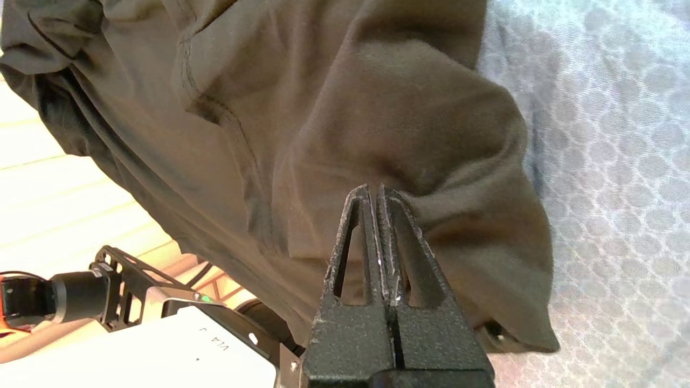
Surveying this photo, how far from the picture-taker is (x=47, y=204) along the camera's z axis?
1.050m

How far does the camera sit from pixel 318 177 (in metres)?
0.146

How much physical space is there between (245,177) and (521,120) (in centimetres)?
15.5

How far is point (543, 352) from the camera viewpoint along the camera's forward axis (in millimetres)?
128

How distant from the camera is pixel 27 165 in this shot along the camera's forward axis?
989mm

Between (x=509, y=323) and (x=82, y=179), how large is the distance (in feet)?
4.357

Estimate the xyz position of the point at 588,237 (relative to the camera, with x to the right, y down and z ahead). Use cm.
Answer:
(8.9, 1.6, 12.7)

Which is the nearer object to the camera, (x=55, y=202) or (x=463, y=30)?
(x=463, y=30)

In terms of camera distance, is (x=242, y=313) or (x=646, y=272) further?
(x=242, y=313)

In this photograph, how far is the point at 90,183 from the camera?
111.2cm

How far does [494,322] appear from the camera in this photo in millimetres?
130

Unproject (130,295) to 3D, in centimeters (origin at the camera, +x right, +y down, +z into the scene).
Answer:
(-37.0, 16.9, 58.6)

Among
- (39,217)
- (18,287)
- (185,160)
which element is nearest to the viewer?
(185,160)

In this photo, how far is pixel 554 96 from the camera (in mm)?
123

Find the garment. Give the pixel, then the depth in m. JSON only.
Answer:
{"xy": [323, 108], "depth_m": 0.129}

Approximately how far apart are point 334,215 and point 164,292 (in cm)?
49.1

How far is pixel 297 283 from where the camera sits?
221mm

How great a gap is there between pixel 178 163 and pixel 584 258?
26.2cm
